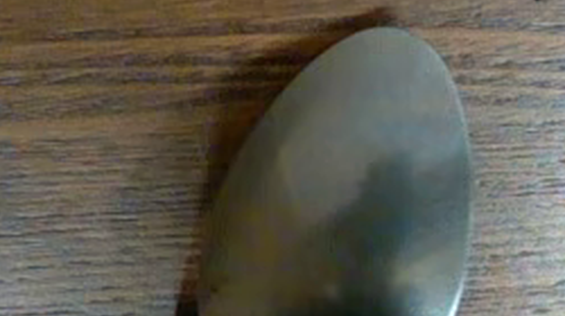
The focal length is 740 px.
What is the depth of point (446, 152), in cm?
8.0
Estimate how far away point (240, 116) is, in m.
0.08
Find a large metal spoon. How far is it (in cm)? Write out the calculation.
Location: (333, 260)
Opposite edges: (203, 262), (462, 273)
Size in the image = sqrt((462 - 203)**2 + (273 - 262)**2) = 259 px
Real size ~ 3.0 cm
Depth = focal length * real size / size in the image = 740 * 3.0 / 259 = 8.6 cm
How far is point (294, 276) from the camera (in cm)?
8.0
